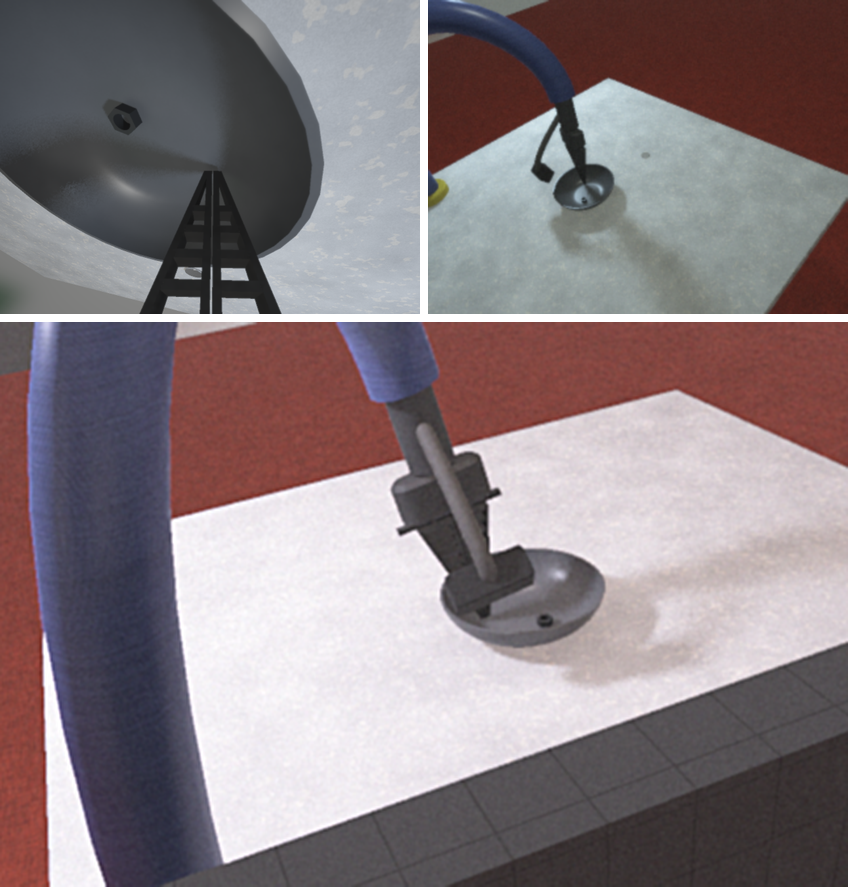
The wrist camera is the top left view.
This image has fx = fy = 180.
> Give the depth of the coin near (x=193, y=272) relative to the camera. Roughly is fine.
roughly 21 cm
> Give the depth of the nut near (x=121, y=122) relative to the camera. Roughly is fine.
roughly 9 cm
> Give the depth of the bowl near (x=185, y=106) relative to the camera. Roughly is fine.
roughly 8 cm
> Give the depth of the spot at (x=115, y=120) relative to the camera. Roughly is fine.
roughly 9 cm
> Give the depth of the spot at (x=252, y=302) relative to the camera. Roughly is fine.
roughly 24 cm
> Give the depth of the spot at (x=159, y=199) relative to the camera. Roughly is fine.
roughly 13 cm
